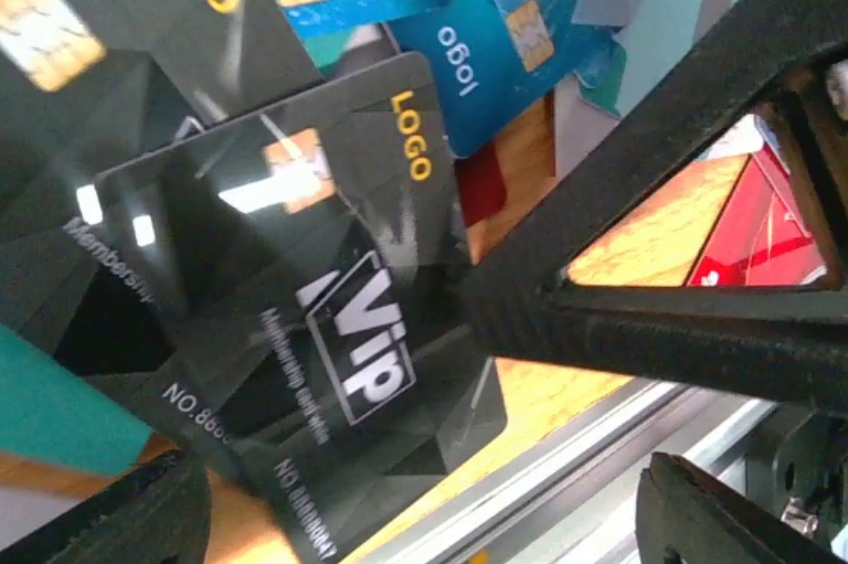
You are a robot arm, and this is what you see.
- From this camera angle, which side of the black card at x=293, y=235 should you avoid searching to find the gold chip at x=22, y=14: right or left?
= right
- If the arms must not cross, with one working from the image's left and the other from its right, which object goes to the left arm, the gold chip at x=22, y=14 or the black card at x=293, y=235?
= the gold chip
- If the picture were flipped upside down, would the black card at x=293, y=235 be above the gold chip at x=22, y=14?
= yes
